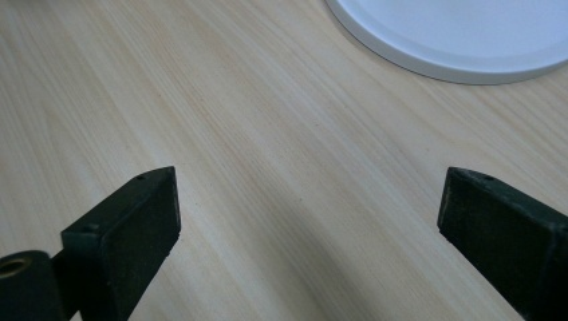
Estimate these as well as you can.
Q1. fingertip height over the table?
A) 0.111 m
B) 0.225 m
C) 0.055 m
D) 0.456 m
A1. C

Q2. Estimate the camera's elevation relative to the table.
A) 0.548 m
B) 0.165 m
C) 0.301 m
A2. B

